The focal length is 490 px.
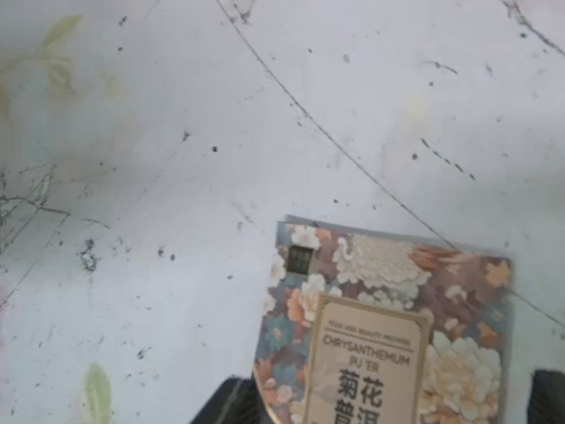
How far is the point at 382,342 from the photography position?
15.3 cm

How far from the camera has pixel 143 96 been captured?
0.227 m

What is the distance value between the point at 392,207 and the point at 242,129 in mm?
69

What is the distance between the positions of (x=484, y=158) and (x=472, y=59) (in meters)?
0.031

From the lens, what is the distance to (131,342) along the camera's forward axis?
21.1cm

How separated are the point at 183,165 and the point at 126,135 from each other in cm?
3.7

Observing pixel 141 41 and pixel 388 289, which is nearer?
pixel 388 289

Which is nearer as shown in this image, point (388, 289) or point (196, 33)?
point (388, 289)

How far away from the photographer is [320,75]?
17.8 cm

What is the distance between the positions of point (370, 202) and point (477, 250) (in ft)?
0.126

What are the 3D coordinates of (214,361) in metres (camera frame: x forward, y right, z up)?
(0.189, -0.021, -0.046)

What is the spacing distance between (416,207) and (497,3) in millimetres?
68

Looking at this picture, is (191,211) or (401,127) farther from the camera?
(191,211)

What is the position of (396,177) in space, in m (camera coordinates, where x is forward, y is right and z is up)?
(0.157, 0.038, 0.011)

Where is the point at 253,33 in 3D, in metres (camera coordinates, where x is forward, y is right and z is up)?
(0.197, -0.011, 0.068)

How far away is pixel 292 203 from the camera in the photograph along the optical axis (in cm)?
17.8

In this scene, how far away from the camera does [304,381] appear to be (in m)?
0.167

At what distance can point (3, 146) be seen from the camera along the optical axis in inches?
10.80

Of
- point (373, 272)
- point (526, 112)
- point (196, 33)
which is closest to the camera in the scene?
point (526, 112)

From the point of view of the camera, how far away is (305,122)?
17.9 cm

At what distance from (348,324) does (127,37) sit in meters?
0.162

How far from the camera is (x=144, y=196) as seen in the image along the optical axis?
8.56 inches

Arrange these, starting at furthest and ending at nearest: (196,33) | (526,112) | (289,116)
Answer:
(196,33) > (289,116) > (526,112)
